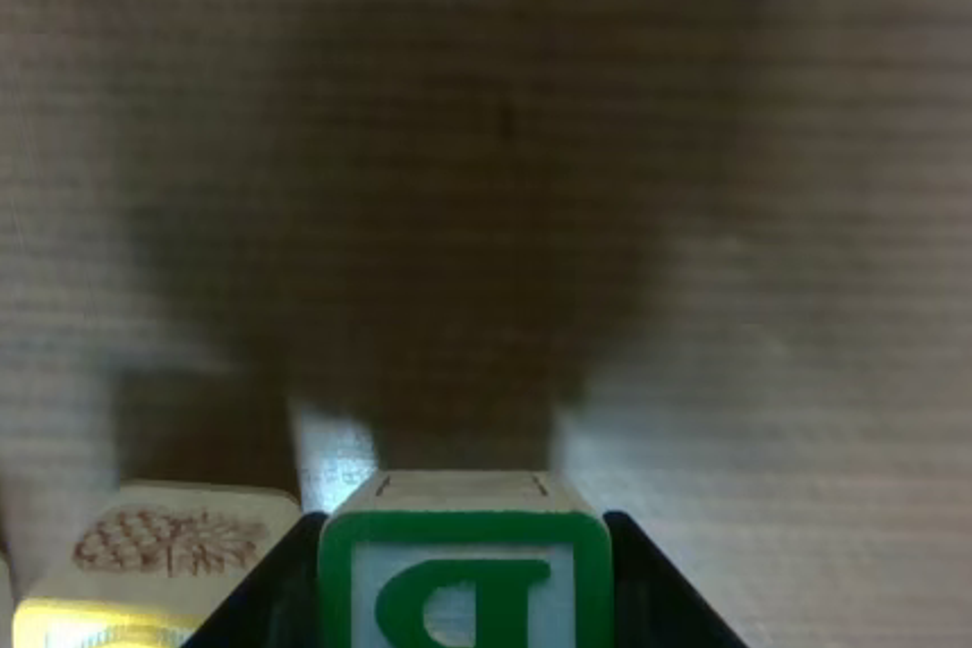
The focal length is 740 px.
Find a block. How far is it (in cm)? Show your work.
Location: (463, 553)
Endpoints: (320, 587), (610, 587)
Size in pixels = 610 − 320 = 290 px
True size ≈ 2.9 cm
Depth = focal length × true size ÷ size in pixels = 740 × 2.9 ÷ 290 = 7.4 cm
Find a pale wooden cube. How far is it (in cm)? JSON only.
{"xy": [177, 538], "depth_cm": 10.1}
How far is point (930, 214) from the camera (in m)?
0.105
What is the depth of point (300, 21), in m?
0.097
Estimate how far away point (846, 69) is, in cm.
10.0
